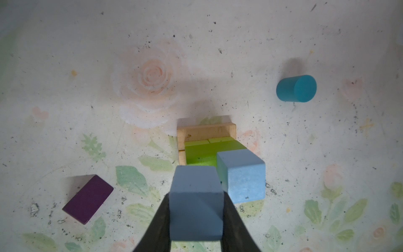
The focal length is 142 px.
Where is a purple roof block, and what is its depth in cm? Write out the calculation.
Position in the image: (88, 199)
Endpoints: (78, 191), (99, 207)
Apparent size = sqrt((99 - 78)^2 + (207 - 191)^2) = 26 px
Real size ≈ 3.0 cm
Distance from the camera = focal length * real size / apparent size = 142 * 3.0 / 26 = 16.4 cm
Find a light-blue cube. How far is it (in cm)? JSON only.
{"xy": [244, 176], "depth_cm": 10.6}
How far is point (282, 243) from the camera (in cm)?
23.7
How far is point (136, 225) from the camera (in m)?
0.20
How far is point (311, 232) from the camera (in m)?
0.24
